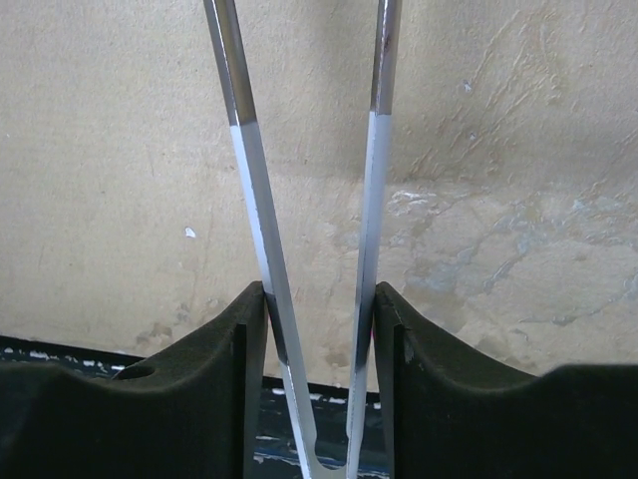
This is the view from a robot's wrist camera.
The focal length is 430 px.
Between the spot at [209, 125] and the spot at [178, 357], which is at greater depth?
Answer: The spot at [209, 125].
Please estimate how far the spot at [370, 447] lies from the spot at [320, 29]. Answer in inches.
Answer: 9.5 inches.
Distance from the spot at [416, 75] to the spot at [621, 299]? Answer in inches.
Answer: 5.7 inches.
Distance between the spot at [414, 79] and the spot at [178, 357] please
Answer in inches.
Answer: 5.3 inches.
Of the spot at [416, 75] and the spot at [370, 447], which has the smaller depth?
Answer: The spot at [416, 75].
